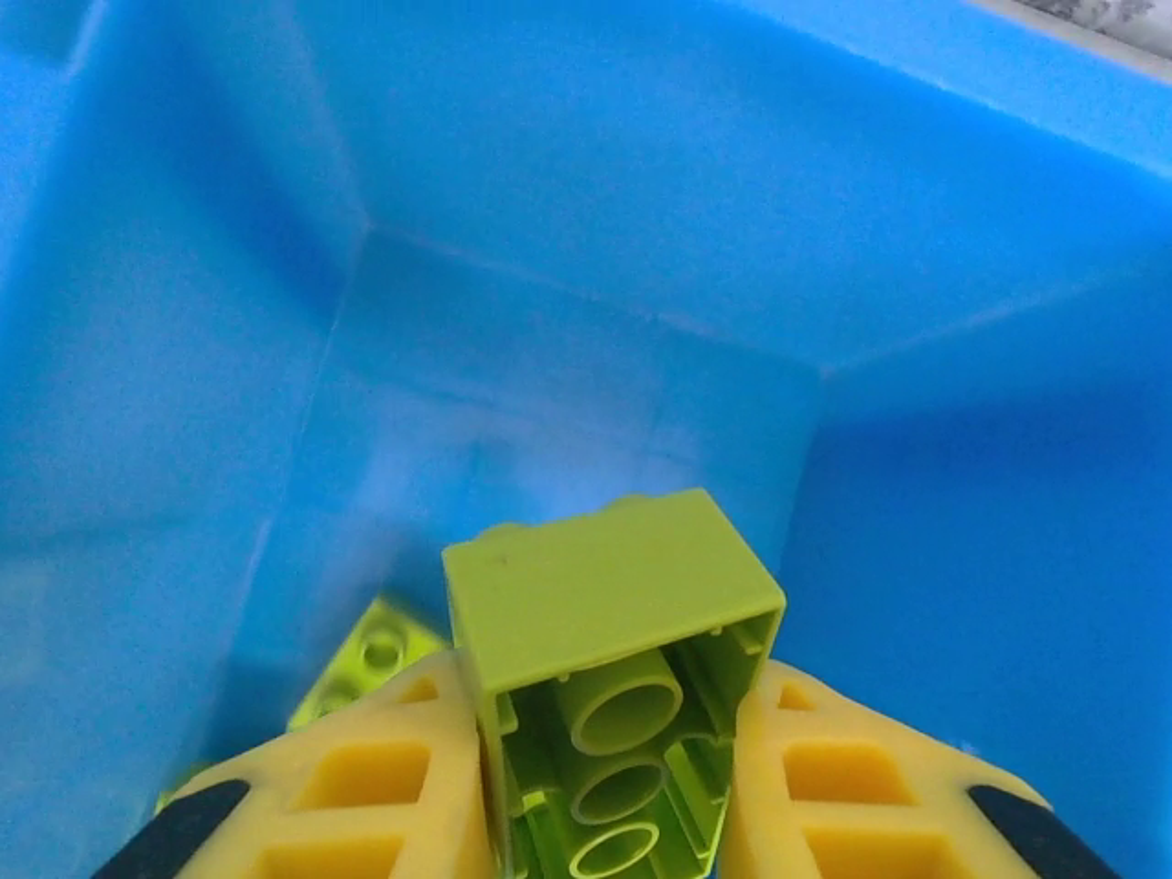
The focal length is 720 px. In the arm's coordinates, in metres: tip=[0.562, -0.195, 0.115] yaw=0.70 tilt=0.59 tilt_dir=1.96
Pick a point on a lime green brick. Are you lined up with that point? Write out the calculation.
Lime green brick: pixel (614, 632)
Going straight down, the gripper lands at: (605, 710)
Offset right in the image: about -0.004 m
Offset up in the image: about 0.014 m
Image right, in the arm's axes = (cos(yaw), sin(yaw)) = (cos(0.70), sin(0.70)) = (0.765, 0.644)
Image up, in the arm's axes = (-sin(yaw), cos(yaw)) = (-0.644, 0.765)
Move = offset right * image right + offset up * image up = -0.004 * (0.765, 0.644) + 0.014 * (-0.644, 0.765) = (-0.012, 0.008) m
Goal = tip + move = (0.562, -0.195) + (-0.012, 0.008) = (0.550, -0.187) m
Length of the move = sqrt((-0.012)^2 + 0.008^2) = 0.014 m
Lined up (within 0.02 m)? 0.014 < 0.02, so yes
